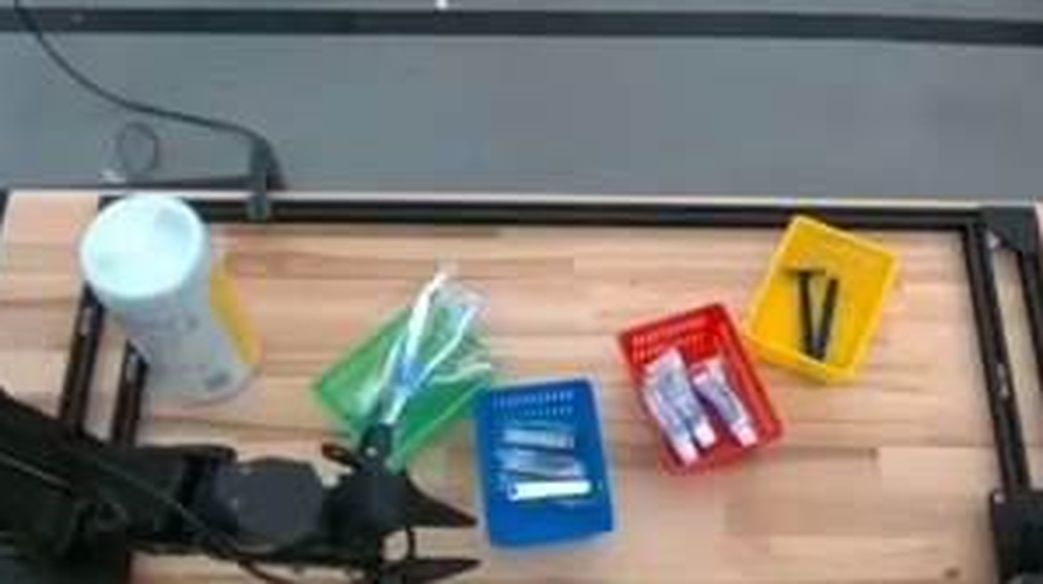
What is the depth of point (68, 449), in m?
0.77
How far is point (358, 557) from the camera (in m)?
0.85
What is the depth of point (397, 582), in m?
0.86
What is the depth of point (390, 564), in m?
0.86
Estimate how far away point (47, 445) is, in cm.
75.4
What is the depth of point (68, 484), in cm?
76.7
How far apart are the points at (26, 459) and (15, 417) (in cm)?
2.9
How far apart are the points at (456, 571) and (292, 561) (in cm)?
13.1
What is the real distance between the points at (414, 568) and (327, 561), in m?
0.07
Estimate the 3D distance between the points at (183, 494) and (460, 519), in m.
0.22
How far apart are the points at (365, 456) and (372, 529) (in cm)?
5.7
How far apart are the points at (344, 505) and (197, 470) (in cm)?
11.2
